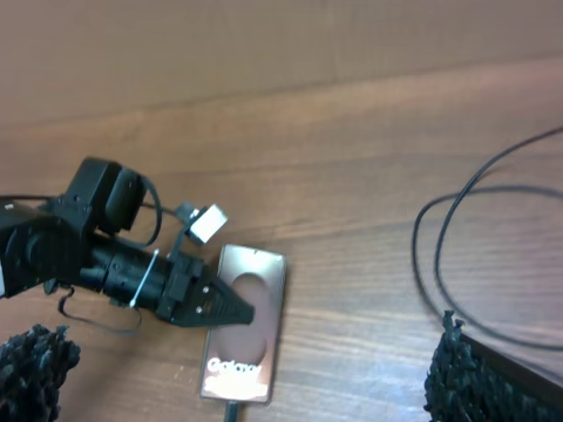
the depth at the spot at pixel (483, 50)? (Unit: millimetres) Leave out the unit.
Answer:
559
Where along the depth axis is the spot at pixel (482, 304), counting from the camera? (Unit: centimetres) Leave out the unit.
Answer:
41.4
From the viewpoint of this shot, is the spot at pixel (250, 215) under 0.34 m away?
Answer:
no
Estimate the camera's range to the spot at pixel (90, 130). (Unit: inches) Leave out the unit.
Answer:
29.3
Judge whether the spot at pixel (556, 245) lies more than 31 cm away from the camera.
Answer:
yes
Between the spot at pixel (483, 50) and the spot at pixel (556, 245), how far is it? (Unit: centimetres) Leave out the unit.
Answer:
29.6
